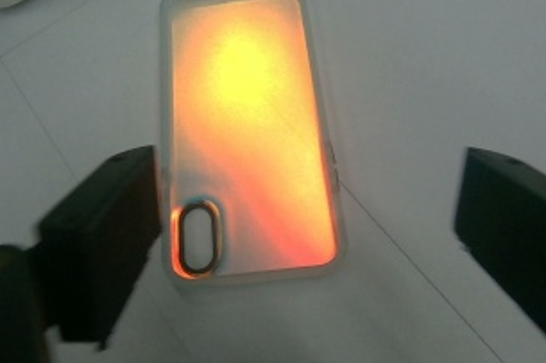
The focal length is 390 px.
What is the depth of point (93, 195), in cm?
7.6
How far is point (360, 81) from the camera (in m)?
0.187
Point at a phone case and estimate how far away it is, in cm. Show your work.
Location: (249, 174)
Endpoints: (164, 135), (322, 122)
Apparent size = √((322 − 164)² + (135 − 122)²) = 159 px
Real size ≈ 7.5 cm
Depth = focal length × real size / apparent size = 390 × 7.5 / 159 = 18.4 cm
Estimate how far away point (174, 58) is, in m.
0.197
